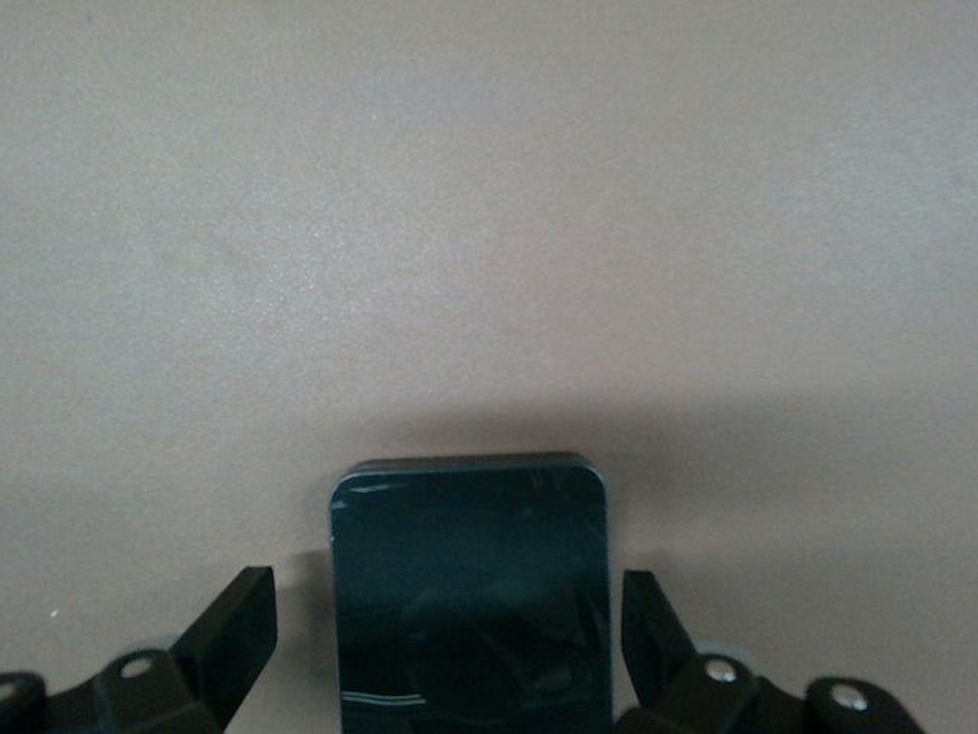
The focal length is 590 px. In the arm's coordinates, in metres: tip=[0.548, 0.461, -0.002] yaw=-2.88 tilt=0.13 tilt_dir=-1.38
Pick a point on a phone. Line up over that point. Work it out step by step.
Phone: pixel (474, 626)
Going straight down, the gripper lands at: (453, 584)
Error right in the image ≈ 0.006 m
Error up in the image ≈ -0.008 m
Image right, in the arm's axes = (cos(yaw), sin(yaw)) = (cos(-2.88), sin(-2.88)) = (-0.966, -0.259)
Image up, in the arm's axes = (-sin(yaw), cos(yaw)) = (0.259, -0.966)
Move = error right * image right + error up * image up = 0.006 * (-0.966, -0.259) + (-0.008) * (0.259, -0.966) = (-0.008, 0.006) m
Goal = tip + move = (0.548, 0.461) + (-0.008, 0.006) = (0.540, 0.467) m
Length of the move = sqrt((-0.008)^2 + 0.006^2) = 0.010 m
Lined up before the move (within 0.02 m)? 0.010 < 0.02, so yes
